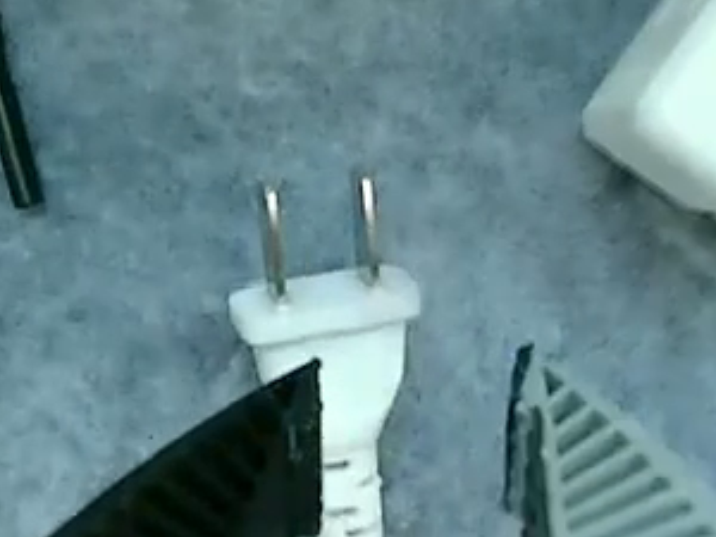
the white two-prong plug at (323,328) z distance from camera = 5.4 inches
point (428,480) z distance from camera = 5.9 inches
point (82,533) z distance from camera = 3.9 inches
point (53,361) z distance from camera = 5.9 inches
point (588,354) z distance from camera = 5.8 inches
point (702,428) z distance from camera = 5.9 inches
